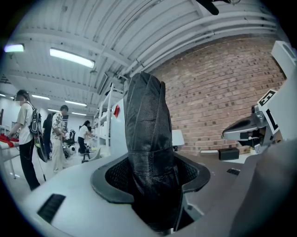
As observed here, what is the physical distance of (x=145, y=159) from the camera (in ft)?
0.23

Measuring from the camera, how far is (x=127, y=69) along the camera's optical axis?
4.537ft

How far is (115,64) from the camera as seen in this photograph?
1.50 meters

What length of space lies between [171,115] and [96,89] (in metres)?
3.01

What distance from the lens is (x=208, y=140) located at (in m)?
0.66

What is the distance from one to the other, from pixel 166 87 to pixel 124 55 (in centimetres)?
135.6

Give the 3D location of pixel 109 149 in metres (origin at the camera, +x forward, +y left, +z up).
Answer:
(0.960, 0.627, -0.494)

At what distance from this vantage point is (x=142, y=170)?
6.9cm

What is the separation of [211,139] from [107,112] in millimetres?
1501

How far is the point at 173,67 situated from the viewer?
1084 millimetres

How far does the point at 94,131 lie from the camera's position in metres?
2.16

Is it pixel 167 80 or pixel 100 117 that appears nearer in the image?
pixel 167 80

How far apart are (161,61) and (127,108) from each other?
172.2 cm

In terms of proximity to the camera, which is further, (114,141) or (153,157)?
(114,141)

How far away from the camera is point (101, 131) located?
4.514 ft

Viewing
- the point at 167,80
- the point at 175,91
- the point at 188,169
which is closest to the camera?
the point at 188,169

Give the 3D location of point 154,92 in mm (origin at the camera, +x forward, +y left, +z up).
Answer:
(93, -6, 36)
